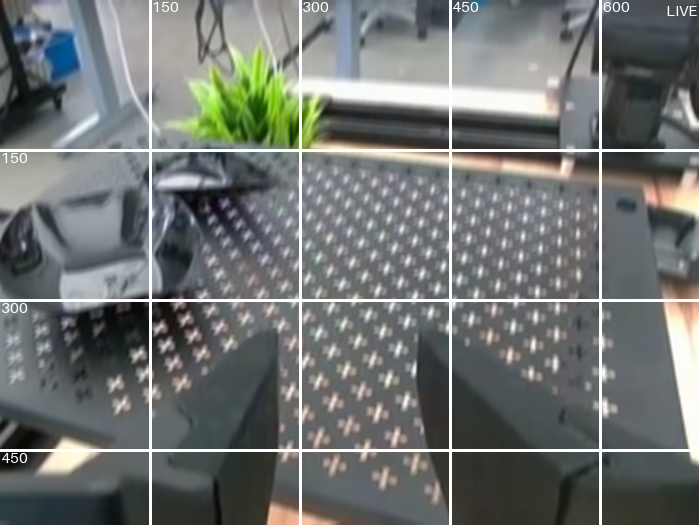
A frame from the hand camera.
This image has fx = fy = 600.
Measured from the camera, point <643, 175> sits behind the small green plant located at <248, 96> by 17.0 cm.
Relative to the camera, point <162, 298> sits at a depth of 25.3 cm.
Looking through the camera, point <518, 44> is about 350.7 cm away.
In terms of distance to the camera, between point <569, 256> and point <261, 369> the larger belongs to point <569, 256>.
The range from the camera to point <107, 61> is 275.2 cm.
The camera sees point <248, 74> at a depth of 42.7 cm.
